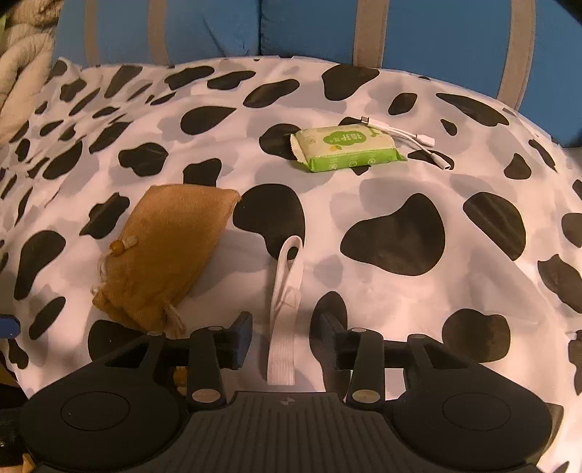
How far should the jaws open to grab the elastic strap? Around 17 millimeters.
How far does the cover at (400, 291) sit from the elastic strap at (286, 287)? Around 77 millimeters.
Of the wipes pack and the drawstring pouch, which sits deeper in the scene? The wipes pack.
